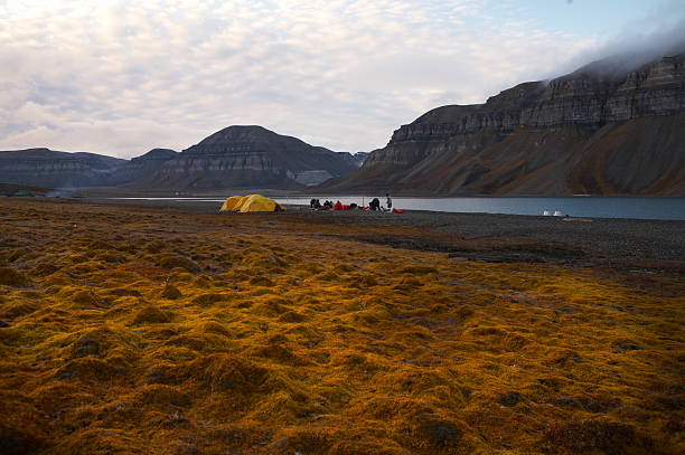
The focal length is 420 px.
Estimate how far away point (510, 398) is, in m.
5.965
